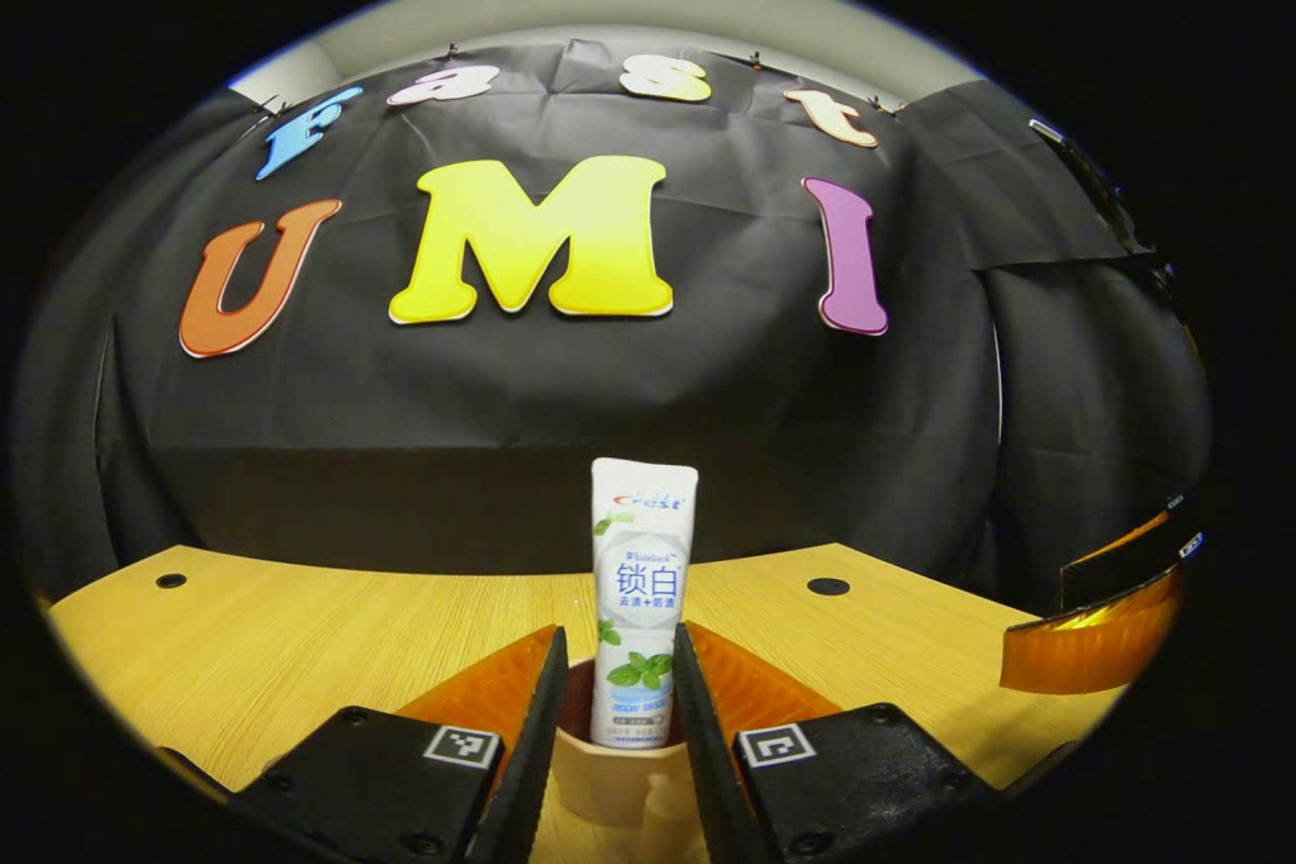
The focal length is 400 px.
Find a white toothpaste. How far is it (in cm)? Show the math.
Position in the image: (640, 596)
Edge pixels: (595, 604), (683, 604)
Size in pixels = 683 - 595 = 88 px
True size ~ 2.9 cm
Depth = focal length * true size / size in pixels = 400 * 2.9 / 88 = 13.2 cm
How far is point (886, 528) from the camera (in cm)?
53.8
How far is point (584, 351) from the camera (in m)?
0.422
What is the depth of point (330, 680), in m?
0.190
